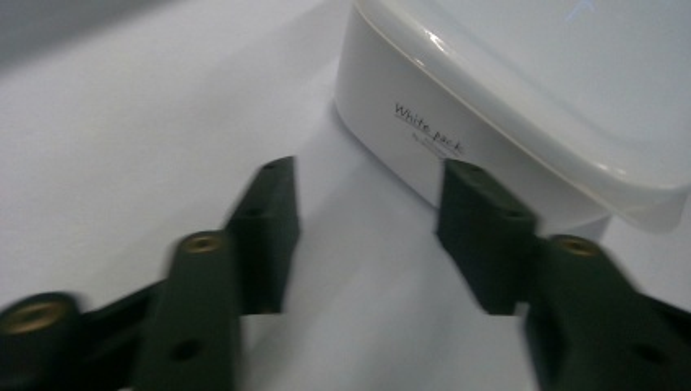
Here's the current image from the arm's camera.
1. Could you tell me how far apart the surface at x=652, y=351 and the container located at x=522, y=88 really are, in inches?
Approximately 2.4 in.
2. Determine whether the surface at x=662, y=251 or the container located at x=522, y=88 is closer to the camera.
The container located at x=522, y=88 sits closer.
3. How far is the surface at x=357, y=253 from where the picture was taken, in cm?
Looks like 12.7 cm.
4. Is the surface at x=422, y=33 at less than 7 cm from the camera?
No.
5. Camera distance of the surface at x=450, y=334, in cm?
I'd say 12.0 cm.
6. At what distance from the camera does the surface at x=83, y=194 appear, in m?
0.117 m or so.
